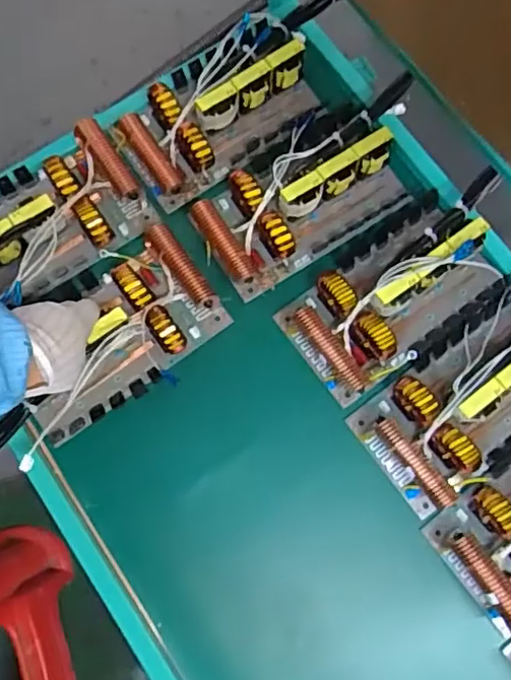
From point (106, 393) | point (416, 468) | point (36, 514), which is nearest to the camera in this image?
point (416, 468)

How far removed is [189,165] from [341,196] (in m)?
0.176

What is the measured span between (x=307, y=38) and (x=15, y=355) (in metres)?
0.502

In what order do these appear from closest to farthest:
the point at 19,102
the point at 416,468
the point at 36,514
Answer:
the point at 416,468
the point at 36,514
the point at 19,102

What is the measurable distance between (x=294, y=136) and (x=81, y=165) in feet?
0.786

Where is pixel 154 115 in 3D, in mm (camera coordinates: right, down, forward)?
(-116, -259, 685)

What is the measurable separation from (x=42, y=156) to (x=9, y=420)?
0.295 metres

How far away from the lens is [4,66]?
122.3 centimetres

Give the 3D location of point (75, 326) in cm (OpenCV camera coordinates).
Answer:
(-16.3, -1.3, 54.2)

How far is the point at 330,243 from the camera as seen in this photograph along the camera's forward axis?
2.153ft

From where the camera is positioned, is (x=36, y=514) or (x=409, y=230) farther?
(x=36, y=514)

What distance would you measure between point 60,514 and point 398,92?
56.3 centimetres

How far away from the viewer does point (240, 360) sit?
0.653 metres

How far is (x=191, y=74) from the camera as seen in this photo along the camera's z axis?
2.260ft

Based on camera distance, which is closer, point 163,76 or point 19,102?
point 163,76

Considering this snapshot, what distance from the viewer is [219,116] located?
655 millimetres

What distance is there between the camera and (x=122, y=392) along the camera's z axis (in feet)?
2.054

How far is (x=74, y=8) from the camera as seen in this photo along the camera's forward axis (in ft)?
3.797

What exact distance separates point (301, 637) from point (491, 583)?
19.9 centimetres

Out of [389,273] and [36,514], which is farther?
[36,514]

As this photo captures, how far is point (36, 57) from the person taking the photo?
1215 mm

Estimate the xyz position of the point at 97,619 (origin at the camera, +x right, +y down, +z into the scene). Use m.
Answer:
(-0.195, 0.345, 0.743)

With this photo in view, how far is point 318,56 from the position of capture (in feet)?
2.256
